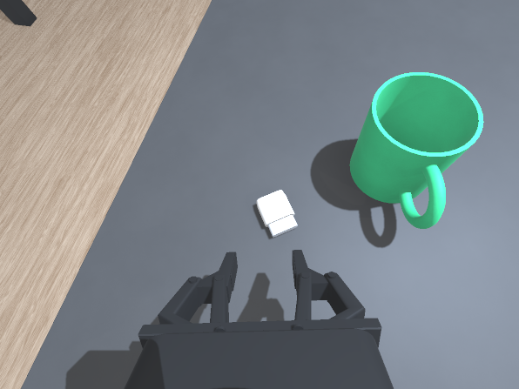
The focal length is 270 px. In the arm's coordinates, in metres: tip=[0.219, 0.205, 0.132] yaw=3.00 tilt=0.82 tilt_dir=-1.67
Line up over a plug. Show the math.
Plug: pixel (277, 212)
Going straight down, the gripper lands at: (270, 270)
Offset right in the picture ≈ 0.008 m
Offset up in the picture ≈ 0.049 m
Picture right, in the arm's axes = (cos(yaw), sin(yaw)) = (cos(3.00), sin(3.00)) = (-0.990, 0.141)
Picture up, in the arm's axes = (-sin(yaw), cos(yaw)) = (-0.141, -0.990)
Move = offset right × picture right + offset up × picture up = 0.008 × (-0.990, 0.141) + 0.049 × (-0.141, -0.990) = (-0.015, -0.047) m
Target = tip + move = (0.219, 0.205) + (-0.015, -0.047) = (0.204, 0.158) m
Length of the move = √((-0.015)² + (-0.047)²) = 0.049 m
Lined up already (within 0.02 m)? 0.049 ≥ 0.02, so no
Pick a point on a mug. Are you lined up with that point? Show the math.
Mug: pixel (421, 126)
Going straight down, the gripper lands at: (270, 270)
Offset right in the picture ≈ 0.143 m
Offset up in the picture ≈ 0.119 m
Picture right, in the arm's axes = (cos(yaw), sin(yaw)) = (cos(3.00), sin(3.00)) = (-0.990, 0.141)
Picture up, in the arm's axes = (-sin(yaw), cos(yaw)) = (-0.141, -0.990)
Move = offset right × picture right + offset up × picture up = 0.143 × (-0.990, 0.141) + 0.119 × (-0.141, -0.990) = (-0.158, -0.098) m
Target = tip + move = (0.219, 0.205) + (-0.158, -0.098) = (0.061, 0.107) m
Length of the move = √((-0.158)² + (-0.098)²) = 0.186 m
Lined up (within 0.02 m)? 0.186 ≥ 0.02, so no
